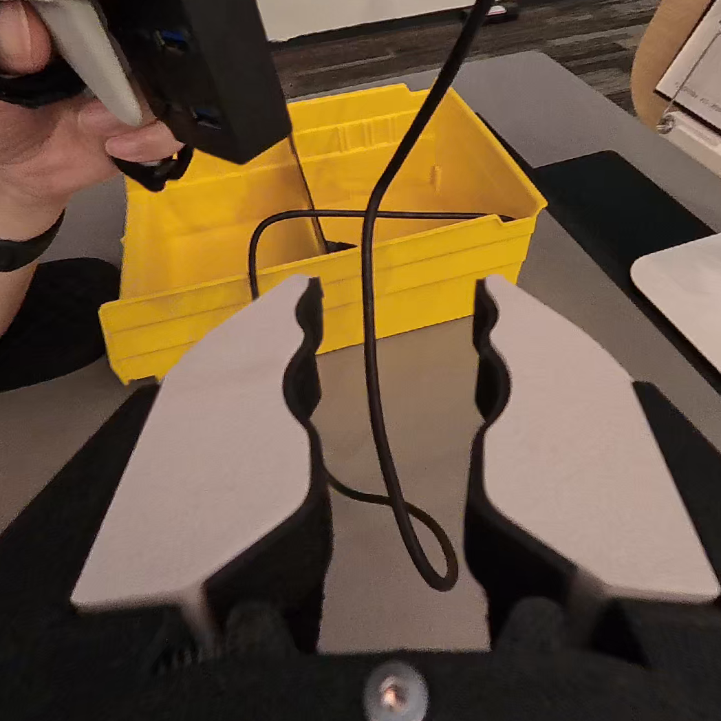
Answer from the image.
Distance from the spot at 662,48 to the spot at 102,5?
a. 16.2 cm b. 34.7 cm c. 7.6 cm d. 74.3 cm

b.

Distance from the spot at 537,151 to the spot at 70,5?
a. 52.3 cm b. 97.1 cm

a.

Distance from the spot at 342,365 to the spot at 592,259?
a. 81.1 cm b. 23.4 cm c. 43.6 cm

b.

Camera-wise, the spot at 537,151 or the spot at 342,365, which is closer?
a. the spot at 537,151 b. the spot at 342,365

b.

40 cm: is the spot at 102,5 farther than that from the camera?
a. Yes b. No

b.

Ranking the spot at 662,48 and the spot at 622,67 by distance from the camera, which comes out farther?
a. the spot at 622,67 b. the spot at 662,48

a.

